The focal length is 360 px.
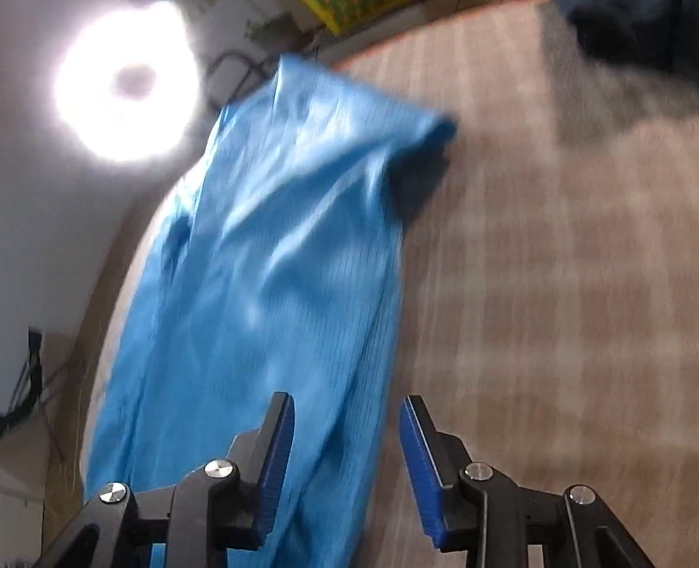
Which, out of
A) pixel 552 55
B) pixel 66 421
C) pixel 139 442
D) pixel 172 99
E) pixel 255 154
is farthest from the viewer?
pixel 66 421

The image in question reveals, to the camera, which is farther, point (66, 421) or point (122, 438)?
point (66, 421)

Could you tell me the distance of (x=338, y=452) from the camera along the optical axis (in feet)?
0.521

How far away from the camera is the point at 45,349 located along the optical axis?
182.9 centimetres

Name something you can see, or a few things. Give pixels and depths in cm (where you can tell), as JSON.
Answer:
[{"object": "checked beige blanket", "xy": [601, 311], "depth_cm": 11.7}, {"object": "ring light", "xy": [126, 84]}]

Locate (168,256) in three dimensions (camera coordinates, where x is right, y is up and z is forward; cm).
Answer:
(-22.2, 3.7, 40.1)

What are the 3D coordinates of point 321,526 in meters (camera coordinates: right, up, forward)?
(-0.013, -0.115, 0.141)

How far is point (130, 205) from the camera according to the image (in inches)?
89.13

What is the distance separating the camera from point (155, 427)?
0.275 metres

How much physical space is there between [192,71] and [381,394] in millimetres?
741

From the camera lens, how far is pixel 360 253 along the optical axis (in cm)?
21.3

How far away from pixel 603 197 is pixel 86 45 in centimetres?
83.6

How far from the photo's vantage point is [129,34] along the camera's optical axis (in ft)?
1.560

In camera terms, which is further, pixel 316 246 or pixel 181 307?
pixel 181 307

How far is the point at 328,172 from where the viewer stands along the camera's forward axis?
0.891 feet

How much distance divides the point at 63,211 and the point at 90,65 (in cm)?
207.4

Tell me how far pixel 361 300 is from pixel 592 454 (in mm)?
137

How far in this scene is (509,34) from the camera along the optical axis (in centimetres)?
24.2
